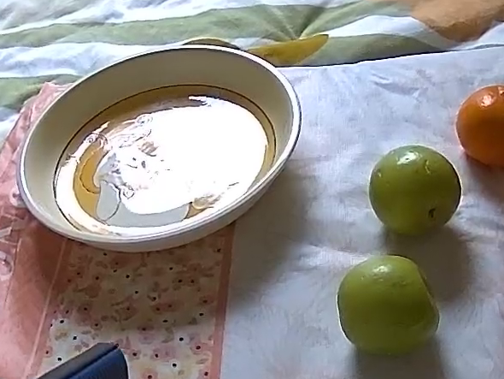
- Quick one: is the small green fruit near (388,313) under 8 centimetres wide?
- Yep.
